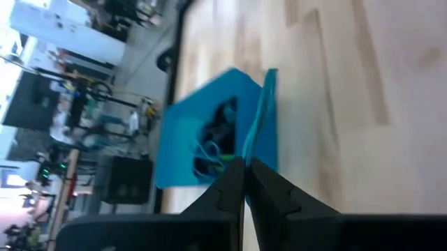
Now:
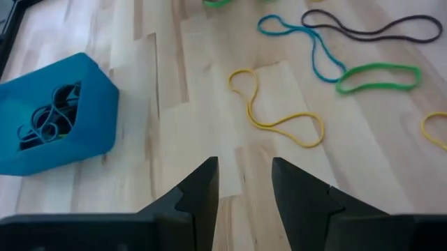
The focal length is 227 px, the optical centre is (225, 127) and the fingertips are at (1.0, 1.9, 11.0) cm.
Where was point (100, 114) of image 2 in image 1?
[260, 141]
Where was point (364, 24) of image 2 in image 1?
out of view
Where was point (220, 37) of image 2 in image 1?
out of view
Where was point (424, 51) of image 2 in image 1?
out of view
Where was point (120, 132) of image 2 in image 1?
[283, 158]
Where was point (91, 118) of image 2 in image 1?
[250, 151]
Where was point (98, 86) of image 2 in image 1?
[254, 104]
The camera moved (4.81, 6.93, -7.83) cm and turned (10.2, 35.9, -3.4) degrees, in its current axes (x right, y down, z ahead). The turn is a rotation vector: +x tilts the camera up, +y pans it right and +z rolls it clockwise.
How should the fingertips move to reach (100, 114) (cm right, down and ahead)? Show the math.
In image 1: (260, 141)
Lens distortion: small
Without the rotation = (260, 141) rotated by (-10.2, -35.9, 3.4) degrees = (105, 186)
Shift in y = 186 - 114 = 72 px
Pixels from centre = 186 - 127 = 59 px
Depth = (focal length × move down - pixels from centre × move ahead) / shift = (227 × 6.93 - 59 × (-7.83)) / 72 = (1573.11 - (-461.97)) / 72 = 2035.08 / 72 = 28.3 cm
Right of the camera = (x - centre x) × depth / focal length = (100 - 225) × 28.3 / 227 = -15.6 cm
Down from the camera = (y - centre y) × depth / focal length = (114 - 127) × 28.3 / 227 = -1.6 cm
Offset = (right, down, depth) - fingertips = (-15.6, -1.6, 28.3) - (1.0, 1.9, 11.0) = (-16.6, -3.5, 17.3) cm
Is that point where the fingertips would close? no
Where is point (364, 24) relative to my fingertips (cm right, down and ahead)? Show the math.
In image 1: out of view, so can't triangulate
Depth ≈ 25.8 cm
Right of the camera ≈ 16.0 cm
Down from the camera ≈ -12.0 cm
Offset = (right, down, depth) - fingertips = (16.0, -12.0, 25.8) - (1.0, 1.9, 11.0) = (15.0, -13.9, 14.8) cm
Is that point where the fingertips would close? no
